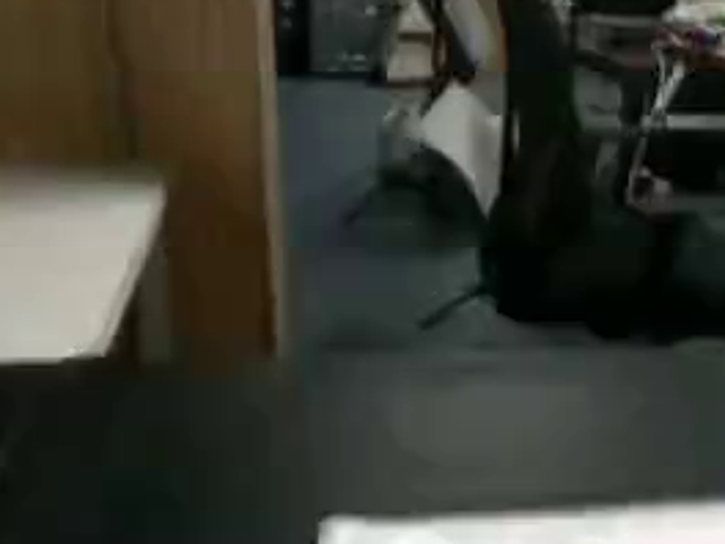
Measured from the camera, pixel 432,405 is 594 mm away.
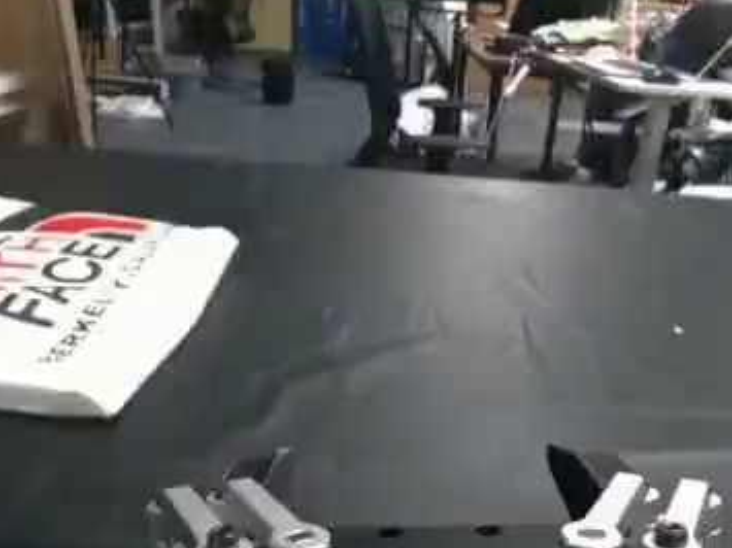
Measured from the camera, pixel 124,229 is 506 mm away.
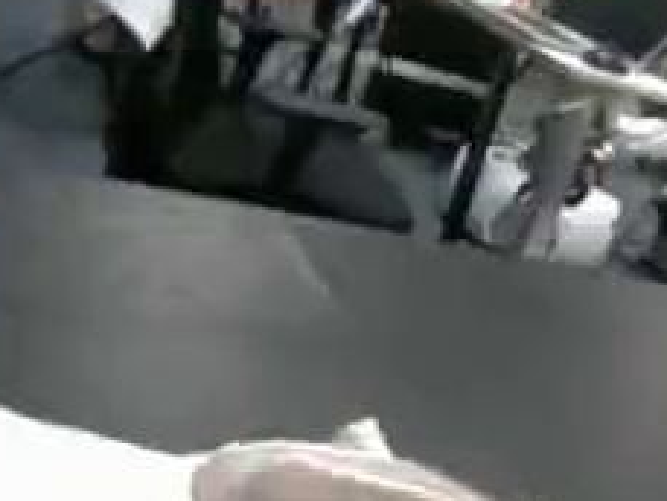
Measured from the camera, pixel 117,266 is 485 mm away.
